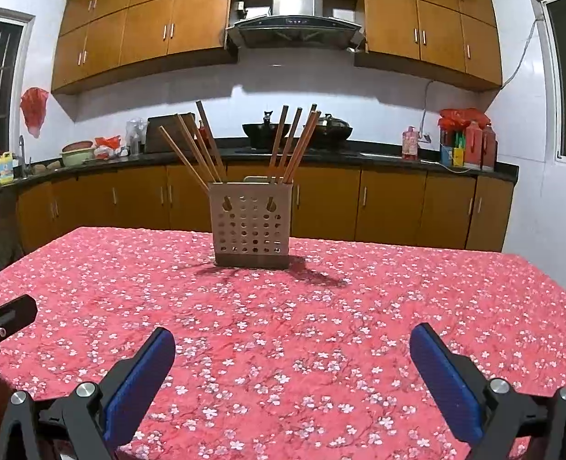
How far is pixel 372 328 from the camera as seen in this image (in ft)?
1.022

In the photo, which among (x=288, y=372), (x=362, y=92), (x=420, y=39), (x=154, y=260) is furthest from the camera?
(x=362, y=92)

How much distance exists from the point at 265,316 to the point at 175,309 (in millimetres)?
118

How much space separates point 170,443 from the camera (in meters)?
0.158

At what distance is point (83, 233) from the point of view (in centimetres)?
60.8

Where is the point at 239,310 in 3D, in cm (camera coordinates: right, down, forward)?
(-5.5, 10.1, 34.5)

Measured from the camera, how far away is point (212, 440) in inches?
6.59

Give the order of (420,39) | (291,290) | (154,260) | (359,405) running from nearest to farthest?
(359,405)
(291,290)
(154,260)
(420,39)

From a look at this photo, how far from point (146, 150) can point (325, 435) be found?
7.513 feet

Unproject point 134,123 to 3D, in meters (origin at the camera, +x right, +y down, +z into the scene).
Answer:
(-1.177, -0.857, 1.907)

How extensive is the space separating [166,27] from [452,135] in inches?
87.49

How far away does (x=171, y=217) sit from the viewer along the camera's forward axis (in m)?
1.643

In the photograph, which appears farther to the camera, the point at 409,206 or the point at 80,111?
the point at 80,111

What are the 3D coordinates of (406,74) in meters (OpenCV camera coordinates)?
(0.944, -1.227, 1.820)

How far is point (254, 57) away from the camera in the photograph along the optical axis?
1.851 metres

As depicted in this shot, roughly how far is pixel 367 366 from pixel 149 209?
1.678 metres

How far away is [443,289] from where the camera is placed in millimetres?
399

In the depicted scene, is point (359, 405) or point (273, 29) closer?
point (359, 405)

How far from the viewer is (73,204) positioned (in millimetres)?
1569

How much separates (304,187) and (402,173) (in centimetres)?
57.7

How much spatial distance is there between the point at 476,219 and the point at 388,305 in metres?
1.645

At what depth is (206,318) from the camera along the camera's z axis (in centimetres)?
32.6
